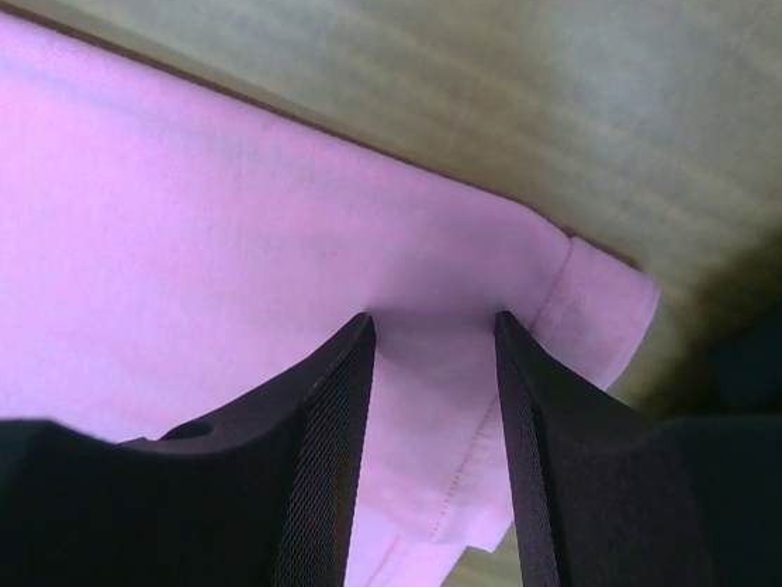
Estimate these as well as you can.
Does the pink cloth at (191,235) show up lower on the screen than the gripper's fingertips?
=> No
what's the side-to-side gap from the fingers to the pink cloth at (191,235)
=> 6.3 cm left
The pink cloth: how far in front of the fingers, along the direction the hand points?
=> Approx. 1.6 cm
